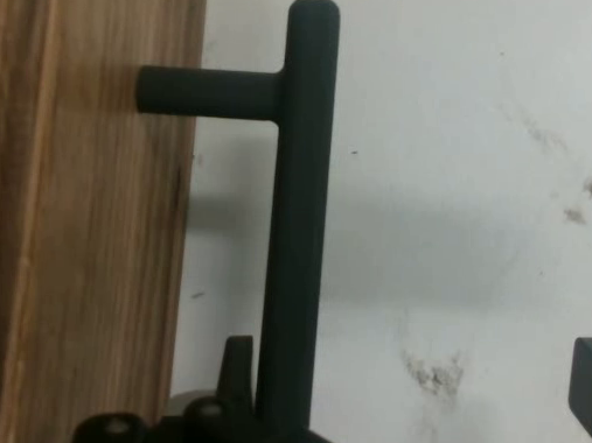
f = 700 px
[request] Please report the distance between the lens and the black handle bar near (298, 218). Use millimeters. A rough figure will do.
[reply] About 183 mm.
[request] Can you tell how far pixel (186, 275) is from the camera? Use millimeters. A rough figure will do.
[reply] About 261 mm.
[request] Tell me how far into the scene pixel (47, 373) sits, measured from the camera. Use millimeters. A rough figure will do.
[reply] About 152 mm.
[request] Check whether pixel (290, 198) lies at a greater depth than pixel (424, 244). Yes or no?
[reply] No.
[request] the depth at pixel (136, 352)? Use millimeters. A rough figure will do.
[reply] About 213 mm.
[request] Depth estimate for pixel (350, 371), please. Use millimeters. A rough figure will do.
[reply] About 251 mm.
